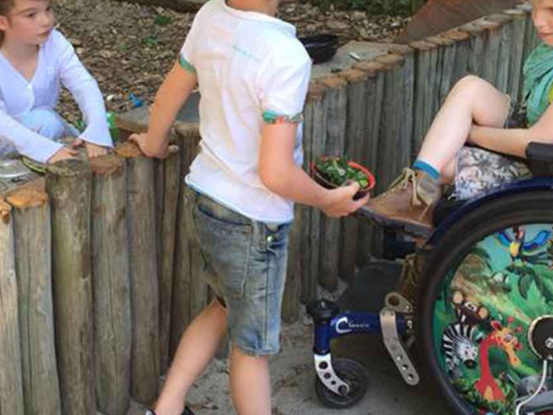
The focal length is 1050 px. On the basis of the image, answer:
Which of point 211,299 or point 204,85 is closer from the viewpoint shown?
point 204,85

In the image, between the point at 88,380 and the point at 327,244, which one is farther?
the point at 327,244

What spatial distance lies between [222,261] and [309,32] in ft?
15.6

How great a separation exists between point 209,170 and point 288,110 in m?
0.36

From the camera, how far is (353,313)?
3074 millimetres

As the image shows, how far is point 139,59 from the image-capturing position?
6687 mm

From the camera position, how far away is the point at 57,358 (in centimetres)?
284

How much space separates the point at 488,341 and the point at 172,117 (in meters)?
1.01

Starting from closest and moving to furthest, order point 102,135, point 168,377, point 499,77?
point 168,377, point 102,135, point 499,77

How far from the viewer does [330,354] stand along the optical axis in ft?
10.1

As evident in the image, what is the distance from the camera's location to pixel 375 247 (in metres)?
4.00

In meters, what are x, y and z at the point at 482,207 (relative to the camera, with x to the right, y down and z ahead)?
(0.53, 0.00, 2.69)

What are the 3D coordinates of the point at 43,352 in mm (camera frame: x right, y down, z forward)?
(-606, 377, 2731)

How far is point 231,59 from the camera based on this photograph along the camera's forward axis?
7.80ft

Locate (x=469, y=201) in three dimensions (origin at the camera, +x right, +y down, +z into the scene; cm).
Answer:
(51, -2, 277)

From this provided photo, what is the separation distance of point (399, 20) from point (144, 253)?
15.6ft

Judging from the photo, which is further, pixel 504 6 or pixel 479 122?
pixel 504 6

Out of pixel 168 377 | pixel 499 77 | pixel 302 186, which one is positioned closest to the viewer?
pixel 302 186

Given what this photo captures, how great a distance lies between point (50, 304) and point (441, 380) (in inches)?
41.6

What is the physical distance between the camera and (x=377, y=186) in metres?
3.75

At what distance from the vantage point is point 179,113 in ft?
12.2

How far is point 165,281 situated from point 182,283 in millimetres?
55

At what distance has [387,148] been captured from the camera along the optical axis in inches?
147
